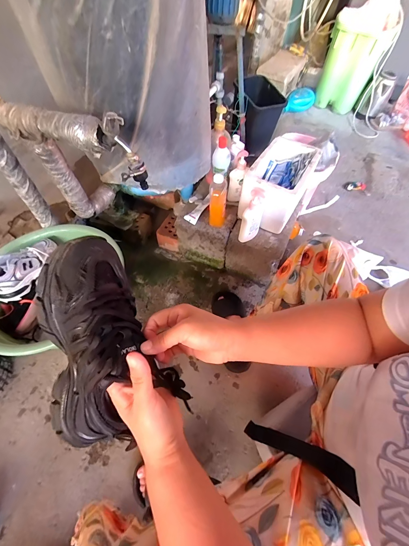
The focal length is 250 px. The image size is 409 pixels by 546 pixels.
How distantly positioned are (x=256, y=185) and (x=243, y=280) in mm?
362

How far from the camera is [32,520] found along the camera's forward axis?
60.5 centimetres

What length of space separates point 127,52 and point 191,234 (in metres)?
0.500

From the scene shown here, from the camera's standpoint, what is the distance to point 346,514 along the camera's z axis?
0.318m

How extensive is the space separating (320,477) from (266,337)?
24.4 centimetres

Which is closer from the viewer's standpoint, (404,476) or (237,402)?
(404,476)

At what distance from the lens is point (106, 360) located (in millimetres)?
248

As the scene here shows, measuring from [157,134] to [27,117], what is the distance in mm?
282

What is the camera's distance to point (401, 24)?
3.711ft

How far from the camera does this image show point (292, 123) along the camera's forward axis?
1514 mm

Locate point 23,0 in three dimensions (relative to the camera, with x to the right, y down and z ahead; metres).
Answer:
(-0.337, -0.510, 0.474)

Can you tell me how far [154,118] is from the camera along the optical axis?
62.7cm

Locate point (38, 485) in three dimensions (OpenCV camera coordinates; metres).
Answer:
(-0.408, 0.522, 0.635)

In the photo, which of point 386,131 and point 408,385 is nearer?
point 408,385

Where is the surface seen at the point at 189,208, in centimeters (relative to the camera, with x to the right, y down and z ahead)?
(-5.1, -22.8, 88.9)

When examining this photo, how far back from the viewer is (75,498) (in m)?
0.622

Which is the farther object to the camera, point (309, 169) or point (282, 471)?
point (309, 169)

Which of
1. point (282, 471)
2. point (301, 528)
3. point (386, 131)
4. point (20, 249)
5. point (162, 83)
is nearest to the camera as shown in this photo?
point (301, 528)

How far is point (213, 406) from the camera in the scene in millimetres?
735

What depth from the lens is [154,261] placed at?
103.7cm

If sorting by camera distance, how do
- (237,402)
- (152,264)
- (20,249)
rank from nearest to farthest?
(237,402), (20,249), (152,264)

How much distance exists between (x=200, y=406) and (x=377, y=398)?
0.567 metres

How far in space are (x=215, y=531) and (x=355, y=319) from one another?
0.865 ft
